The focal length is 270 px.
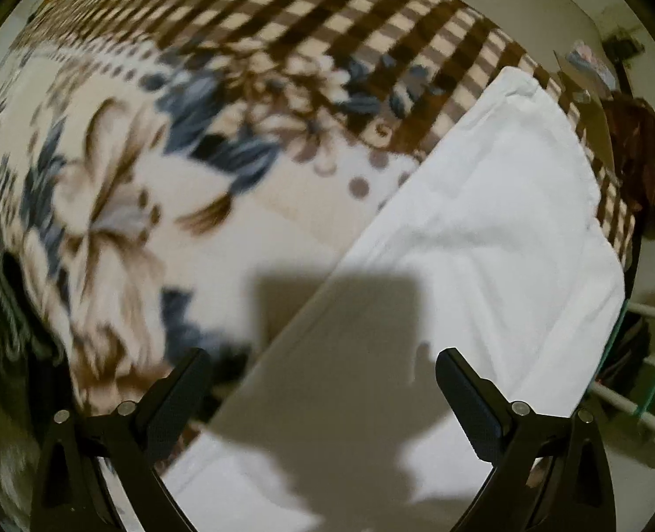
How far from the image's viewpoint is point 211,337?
0.461 feet

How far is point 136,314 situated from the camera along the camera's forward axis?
135 mm

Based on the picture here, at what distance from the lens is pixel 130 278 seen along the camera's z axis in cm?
13.4

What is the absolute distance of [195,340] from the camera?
0.140 m

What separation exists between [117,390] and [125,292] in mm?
78

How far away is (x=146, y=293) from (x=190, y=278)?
3.3 cm

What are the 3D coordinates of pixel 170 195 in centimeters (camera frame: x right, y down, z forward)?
(-9.2, -4.2, 13.5)

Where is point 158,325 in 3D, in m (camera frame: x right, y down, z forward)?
(-0.103, 0.036, 0.137)

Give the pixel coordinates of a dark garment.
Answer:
[0,308]

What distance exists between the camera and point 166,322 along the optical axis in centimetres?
13.8

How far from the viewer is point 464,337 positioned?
0.495 ft

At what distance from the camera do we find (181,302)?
0.139 m

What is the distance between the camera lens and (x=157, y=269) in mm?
136
